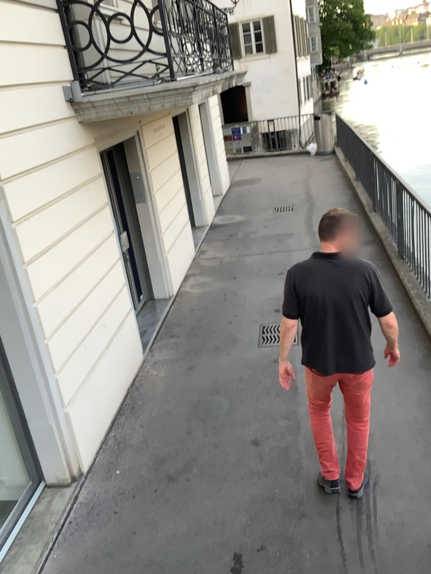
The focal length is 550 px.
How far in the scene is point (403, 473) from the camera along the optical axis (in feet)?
12.1

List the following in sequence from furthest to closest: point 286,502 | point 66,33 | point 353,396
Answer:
point 66,33, point 286,502, point 353,396

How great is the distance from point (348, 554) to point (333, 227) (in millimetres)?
1839

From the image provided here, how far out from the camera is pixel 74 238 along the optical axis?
4336 mm

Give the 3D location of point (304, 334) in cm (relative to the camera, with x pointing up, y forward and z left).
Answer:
(-27, 320, -51)

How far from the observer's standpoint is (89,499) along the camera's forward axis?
386cm

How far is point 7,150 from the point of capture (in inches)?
136

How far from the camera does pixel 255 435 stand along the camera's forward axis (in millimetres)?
4291

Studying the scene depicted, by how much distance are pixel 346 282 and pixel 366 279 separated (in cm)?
12

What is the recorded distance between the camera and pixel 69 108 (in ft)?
14.6

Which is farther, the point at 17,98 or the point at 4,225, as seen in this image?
the point at 17,98

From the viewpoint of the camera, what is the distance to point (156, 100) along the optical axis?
15.1 ft

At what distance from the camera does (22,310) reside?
3.58m

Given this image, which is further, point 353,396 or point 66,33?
point 66,33

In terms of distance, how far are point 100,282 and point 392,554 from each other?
3021 mm

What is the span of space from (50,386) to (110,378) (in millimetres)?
1085

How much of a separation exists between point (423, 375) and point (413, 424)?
785mm

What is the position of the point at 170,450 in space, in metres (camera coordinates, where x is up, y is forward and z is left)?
(-1.25, 4.26, 0.35)

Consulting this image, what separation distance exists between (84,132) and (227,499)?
3.12 metres

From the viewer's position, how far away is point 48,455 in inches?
156

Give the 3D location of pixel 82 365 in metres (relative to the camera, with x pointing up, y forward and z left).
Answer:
(-0.61, 4.33, 1.04)

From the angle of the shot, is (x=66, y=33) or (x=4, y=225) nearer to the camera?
(x=4, y=225)

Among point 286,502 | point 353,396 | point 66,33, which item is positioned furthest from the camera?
point 66,33
